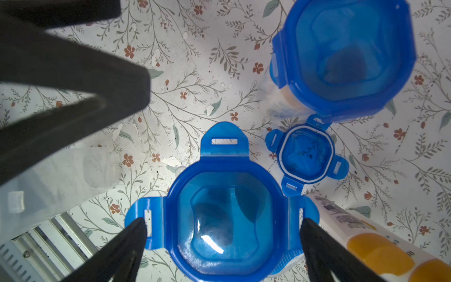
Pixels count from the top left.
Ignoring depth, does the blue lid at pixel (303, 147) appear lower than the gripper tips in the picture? No
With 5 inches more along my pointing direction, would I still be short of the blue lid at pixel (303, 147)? Yes
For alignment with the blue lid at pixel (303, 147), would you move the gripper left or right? Right
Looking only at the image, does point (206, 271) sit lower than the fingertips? Yes
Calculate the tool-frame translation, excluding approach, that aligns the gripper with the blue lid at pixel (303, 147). Right by 4.8 inches, then down by 1.3 inches
